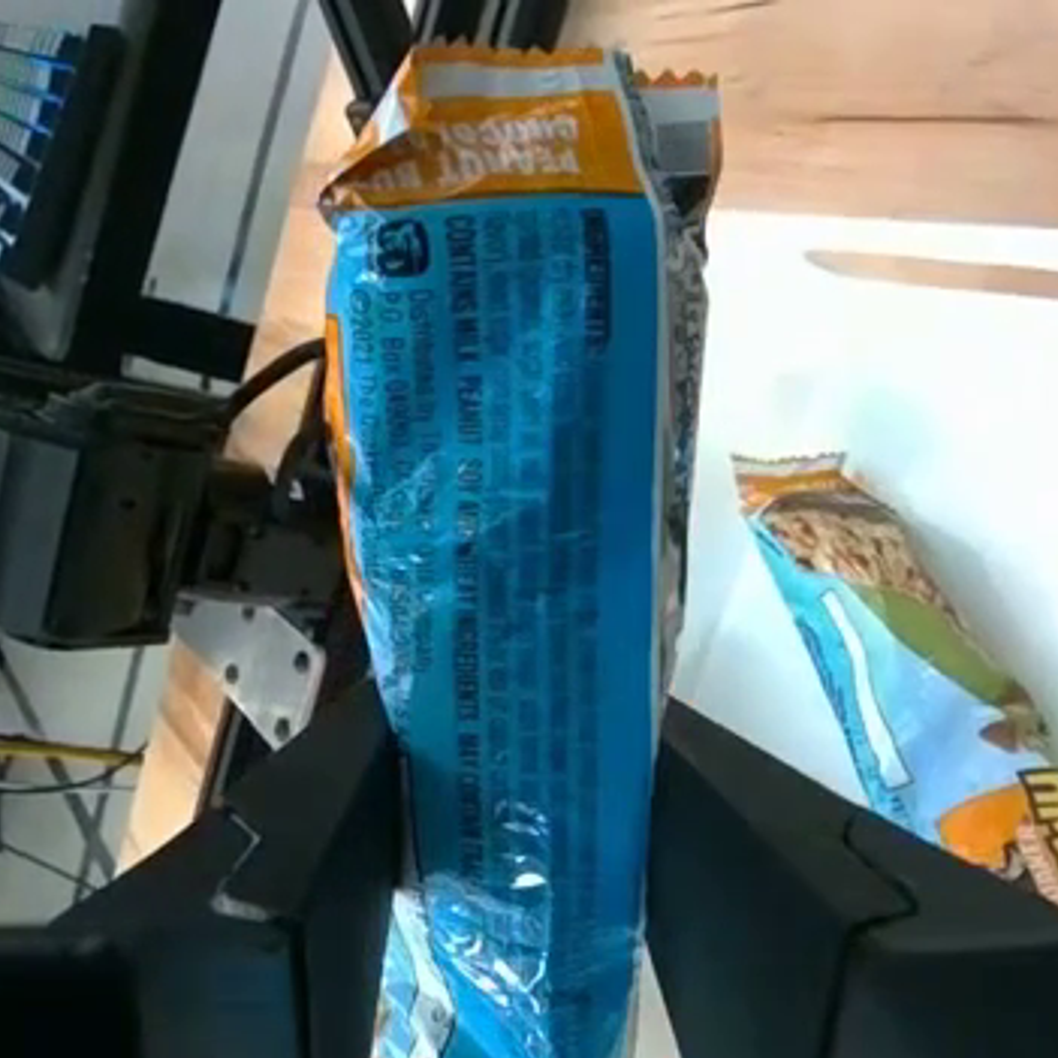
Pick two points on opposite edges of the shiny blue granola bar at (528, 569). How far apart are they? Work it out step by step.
Physical size ≈ 2.9 cm
Edges: (347, 555), (687, 582)
Size in the image = √((687 − 347)² + (582 − 555)²) = 341 px
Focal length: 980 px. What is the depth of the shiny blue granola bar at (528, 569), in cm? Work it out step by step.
Depth = focal length × physical size ÷ size in the image = 980 × 2.9 ÷ 341 = 8.3 cm
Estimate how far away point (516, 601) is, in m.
0.08
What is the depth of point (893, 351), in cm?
23.0
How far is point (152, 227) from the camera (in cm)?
62.4
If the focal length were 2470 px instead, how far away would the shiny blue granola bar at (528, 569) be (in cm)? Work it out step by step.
Depth = focal length × physical size ÷ size in the image = 2470 × 2.9 ÷ 341 = 21.0 cm
